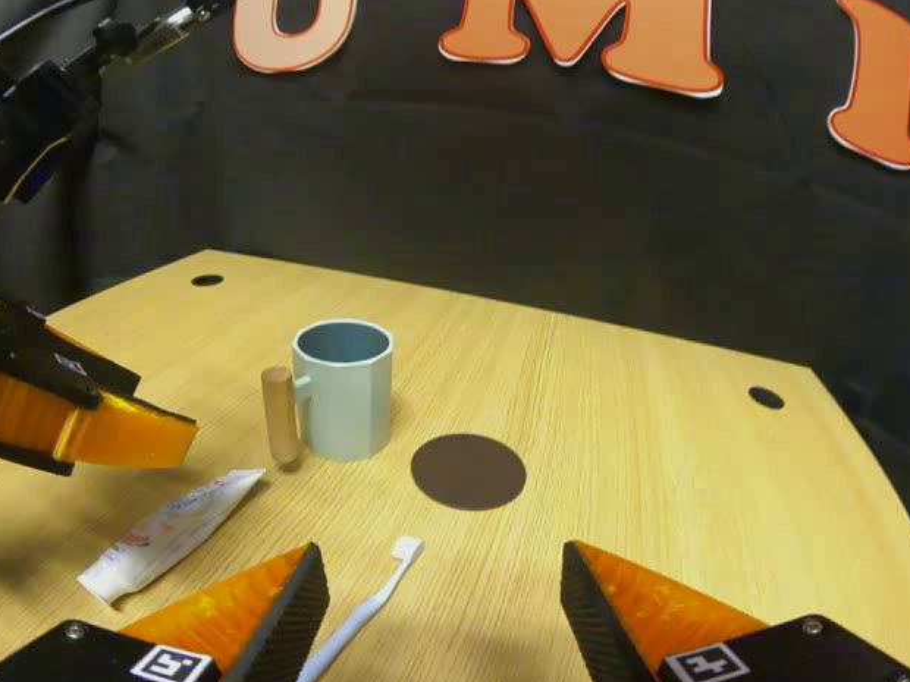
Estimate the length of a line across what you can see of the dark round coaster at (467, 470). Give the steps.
Actual span ≈ 9.0 cm
Edges: (412, 466), (525, 478)
Span in the image = sqrt((525 - 412)^2 + (478 - 466)^2) = 114 px
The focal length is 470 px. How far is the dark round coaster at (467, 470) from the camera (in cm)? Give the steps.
Distance = focal length * actual span / span in the image = 470 * 9.0 / 114 = 37.1 cm
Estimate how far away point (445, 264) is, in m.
0.726
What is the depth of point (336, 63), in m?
0.597
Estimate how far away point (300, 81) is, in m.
0.637
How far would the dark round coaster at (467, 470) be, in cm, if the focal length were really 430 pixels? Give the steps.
Distance = focal length * actual span / span in the image = 430 * 9.0 / 114 = 33.9 cm
